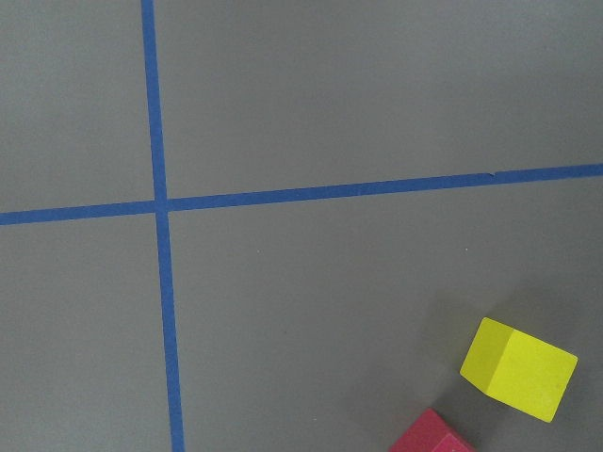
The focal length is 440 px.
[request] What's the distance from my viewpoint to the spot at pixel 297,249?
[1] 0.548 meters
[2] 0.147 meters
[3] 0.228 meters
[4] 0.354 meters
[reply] [4]
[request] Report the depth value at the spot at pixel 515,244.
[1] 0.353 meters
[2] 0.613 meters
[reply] [1]
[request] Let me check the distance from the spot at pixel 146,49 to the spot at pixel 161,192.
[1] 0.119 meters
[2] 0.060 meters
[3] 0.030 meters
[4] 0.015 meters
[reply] [1]
